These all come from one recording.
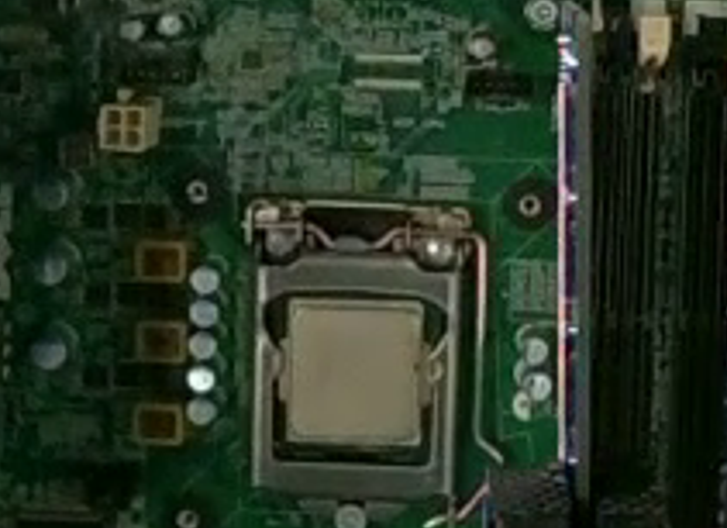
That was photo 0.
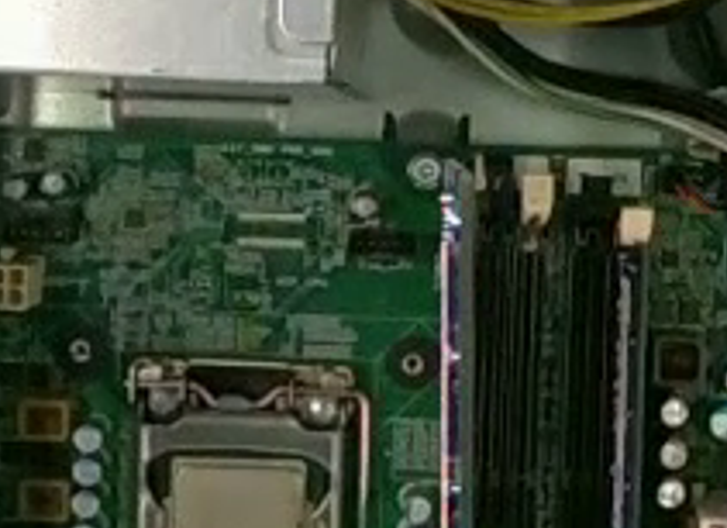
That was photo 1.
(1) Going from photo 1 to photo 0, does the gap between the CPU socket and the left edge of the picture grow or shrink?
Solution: Grow.
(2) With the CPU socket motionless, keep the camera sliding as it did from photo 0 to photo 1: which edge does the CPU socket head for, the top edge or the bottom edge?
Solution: The bottom edge.
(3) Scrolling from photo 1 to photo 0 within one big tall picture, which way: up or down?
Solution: Down.
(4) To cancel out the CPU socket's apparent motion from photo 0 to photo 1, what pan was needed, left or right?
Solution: Left.
